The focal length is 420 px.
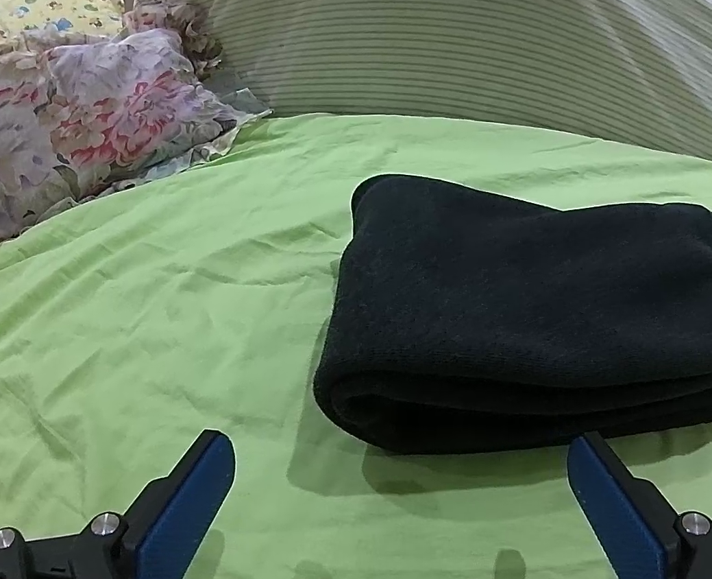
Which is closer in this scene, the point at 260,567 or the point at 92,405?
the point at 260,567

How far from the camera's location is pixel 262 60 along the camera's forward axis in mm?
551

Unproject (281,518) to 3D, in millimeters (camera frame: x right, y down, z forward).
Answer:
(-30, 86, 143)

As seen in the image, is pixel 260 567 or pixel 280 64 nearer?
pixel 260 567

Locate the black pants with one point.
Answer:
(546, 305)

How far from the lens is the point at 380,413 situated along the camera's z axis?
15.6 cm

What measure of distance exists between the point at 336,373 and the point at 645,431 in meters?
0.15

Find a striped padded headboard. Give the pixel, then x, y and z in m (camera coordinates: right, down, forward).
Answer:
(512, 25), at (0.184, -0.332, 0.426)

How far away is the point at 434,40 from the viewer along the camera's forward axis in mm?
459

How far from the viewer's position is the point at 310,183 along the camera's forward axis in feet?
1.33

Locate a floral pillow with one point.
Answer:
(66, 121)

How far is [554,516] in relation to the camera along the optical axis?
13.4 centimetres

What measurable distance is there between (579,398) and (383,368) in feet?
0.25

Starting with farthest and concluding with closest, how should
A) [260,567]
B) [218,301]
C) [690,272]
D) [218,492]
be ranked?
[218,301] > [690,272] > [260,567] > [218,492]

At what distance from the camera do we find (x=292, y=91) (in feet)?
1.83

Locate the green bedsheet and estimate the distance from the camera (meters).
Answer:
[101, 348], 0.225 meters

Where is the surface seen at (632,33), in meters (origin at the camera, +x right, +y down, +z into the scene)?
(0.344, -0.341, 0.388)

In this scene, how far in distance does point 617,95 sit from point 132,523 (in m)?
0.61

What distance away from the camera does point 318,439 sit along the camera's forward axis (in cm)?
17.4

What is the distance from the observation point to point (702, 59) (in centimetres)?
37.2

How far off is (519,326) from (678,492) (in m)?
0.11
